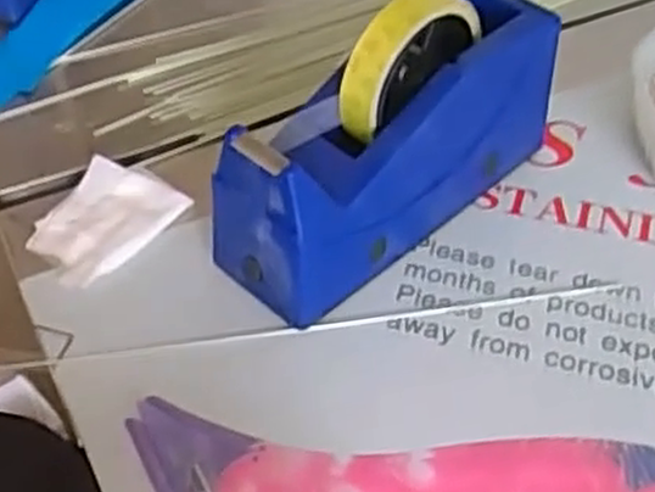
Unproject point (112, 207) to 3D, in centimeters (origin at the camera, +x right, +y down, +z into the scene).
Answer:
(-12.0, -2.2, 54.0)

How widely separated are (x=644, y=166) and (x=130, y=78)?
0.32m

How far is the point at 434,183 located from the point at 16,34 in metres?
0.32

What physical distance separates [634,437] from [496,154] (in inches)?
6.81

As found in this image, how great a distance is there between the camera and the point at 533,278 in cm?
51.3

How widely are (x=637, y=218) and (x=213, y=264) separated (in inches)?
9.36

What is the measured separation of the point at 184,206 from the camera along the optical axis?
0.54m

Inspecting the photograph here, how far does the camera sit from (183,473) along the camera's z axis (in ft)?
1.42

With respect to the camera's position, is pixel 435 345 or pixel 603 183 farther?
pixel 603 183

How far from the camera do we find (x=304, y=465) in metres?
0.44

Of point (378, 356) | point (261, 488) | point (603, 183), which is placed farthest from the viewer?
point (603, 183)

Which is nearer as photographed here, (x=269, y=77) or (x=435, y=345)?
(x=435, y=345)

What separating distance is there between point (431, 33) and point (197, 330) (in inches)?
7.62

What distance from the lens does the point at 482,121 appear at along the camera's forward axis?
1.666 ft

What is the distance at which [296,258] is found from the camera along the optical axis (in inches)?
17.89

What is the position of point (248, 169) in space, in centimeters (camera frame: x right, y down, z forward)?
(-3.6, -3.5, 44.7)

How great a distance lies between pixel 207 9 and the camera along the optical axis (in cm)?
66.6

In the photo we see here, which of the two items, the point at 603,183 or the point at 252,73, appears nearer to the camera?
the point at 603,183

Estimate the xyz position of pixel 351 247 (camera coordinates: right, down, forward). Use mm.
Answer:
(12, 1, 475)

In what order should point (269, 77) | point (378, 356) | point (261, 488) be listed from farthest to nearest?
point (269, 77) → point (378, 356) → point (261, 488)

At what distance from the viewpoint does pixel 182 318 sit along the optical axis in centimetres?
49.5

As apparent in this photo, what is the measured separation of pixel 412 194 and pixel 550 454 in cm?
14.4

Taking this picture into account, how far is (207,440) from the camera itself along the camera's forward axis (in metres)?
0.45
